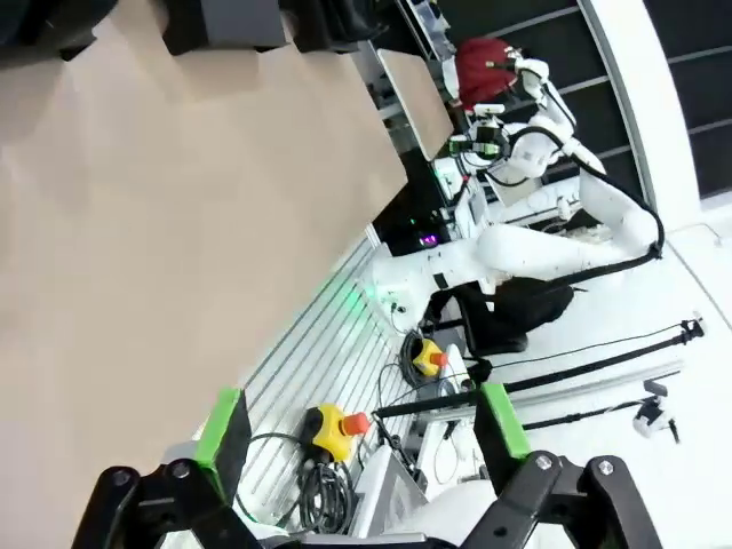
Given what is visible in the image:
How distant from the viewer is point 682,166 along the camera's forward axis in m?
3.074

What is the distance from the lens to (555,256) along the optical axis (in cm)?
86.1

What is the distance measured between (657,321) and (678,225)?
6.008 feet

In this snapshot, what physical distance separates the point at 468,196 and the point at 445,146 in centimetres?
32.9

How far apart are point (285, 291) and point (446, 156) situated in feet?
5.612

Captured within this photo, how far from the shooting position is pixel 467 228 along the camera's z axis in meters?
2.211

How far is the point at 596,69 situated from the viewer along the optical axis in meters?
3.239

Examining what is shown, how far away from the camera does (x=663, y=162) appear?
3.160m

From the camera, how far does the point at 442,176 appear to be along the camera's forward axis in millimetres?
1993

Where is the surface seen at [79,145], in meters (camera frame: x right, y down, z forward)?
(-0.268, -0.127, 0.310)

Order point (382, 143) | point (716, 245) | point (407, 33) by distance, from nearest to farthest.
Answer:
1. point (382, 143)
2. point (716, 245)
3. point (407, 33)

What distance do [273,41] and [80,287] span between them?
469 mm

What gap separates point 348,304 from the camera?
946mm

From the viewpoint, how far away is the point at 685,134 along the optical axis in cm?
293.3

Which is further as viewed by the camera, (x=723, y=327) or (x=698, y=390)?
(x=723, y=327)

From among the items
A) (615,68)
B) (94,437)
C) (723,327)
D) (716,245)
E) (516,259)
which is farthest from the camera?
(615,68)

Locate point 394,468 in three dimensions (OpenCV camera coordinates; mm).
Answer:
(60, 390, 804)

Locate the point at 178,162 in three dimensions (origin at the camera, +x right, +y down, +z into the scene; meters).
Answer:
(-0.211, -0.133, 0.425)

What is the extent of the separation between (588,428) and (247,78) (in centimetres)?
225.5

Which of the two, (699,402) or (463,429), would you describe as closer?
(463,429)

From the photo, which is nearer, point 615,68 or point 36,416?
point 36,416

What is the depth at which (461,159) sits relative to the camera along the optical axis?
1.977 metres

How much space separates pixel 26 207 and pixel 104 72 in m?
0.187
